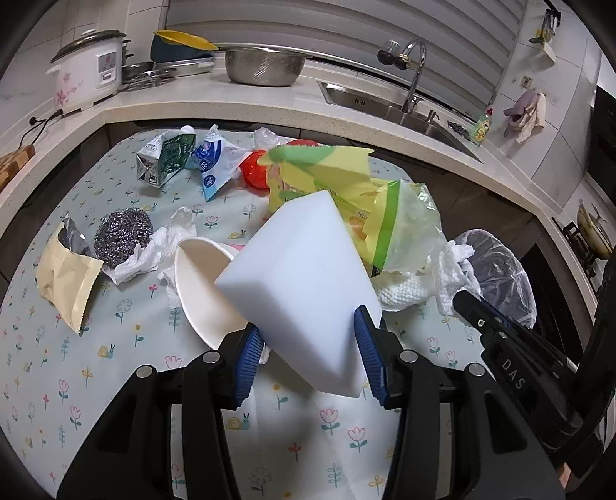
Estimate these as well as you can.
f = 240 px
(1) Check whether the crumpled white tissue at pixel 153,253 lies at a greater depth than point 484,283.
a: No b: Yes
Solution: a
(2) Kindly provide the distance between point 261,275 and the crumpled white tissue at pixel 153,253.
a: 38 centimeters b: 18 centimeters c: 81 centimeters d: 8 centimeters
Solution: b
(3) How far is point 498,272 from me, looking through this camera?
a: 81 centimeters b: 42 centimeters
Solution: b
